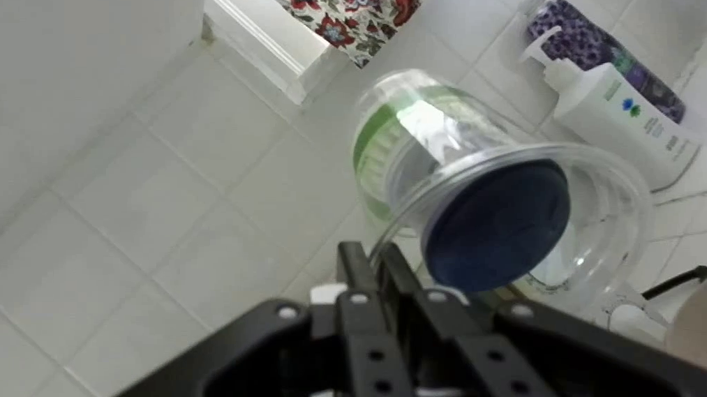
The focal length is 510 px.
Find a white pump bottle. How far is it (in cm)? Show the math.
Position in the image: (603, 109)
Opposite edges: (525, 49), (686, 167)
Apparent size = sqrt((686 - 525)**2 + (167 - 49)**2) = 200 px
Actual size ~ 20.7 cm
Distance = focal length * actual size / apparent size = 510 * 20.7 / 200 = 52.8 cm
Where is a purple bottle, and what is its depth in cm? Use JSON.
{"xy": [585, 45], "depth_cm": 62.3}
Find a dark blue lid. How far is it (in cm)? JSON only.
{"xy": [497, 229], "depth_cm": 16.8}
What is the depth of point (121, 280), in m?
0.494
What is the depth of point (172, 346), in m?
0.490
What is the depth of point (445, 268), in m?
0.172
